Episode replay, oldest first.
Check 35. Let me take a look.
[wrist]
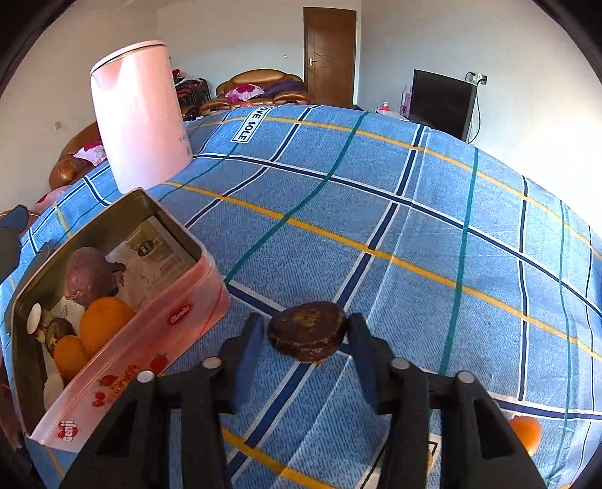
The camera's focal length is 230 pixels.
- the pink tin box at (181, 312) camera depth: 10.7cm.
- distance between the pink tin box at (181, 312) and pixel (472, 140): 168.8cm.
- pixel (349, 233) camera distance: 18.7cm.
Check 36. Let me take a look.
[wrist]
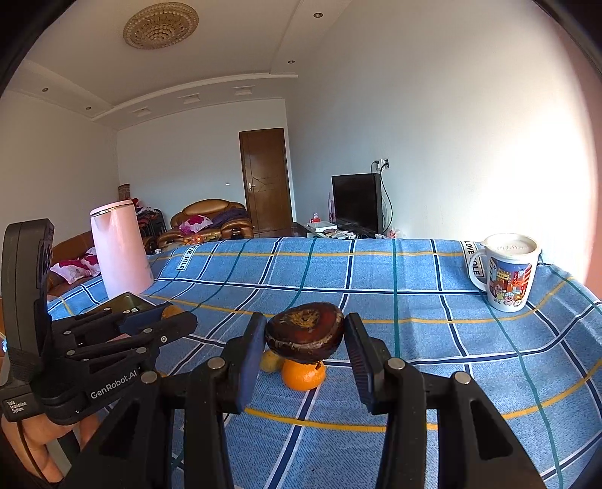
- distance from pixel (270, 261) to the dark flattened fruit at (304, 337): 34.7cm.
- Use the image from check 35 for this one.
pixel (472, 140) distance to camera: 105.0cm.
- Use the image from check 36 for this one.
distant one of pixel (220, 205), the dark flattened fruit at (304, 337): Pixel (220, 205).
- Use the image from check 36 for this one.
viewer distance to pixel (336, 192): 212.2cm.
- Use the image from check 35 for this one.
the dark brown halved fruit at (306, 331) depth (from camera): 10.9cm.
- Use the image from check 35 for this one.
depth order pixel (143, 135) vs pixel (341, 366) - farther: Pixel (143, 135).
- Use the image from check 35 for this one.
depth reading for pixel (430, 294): 14.6cm.
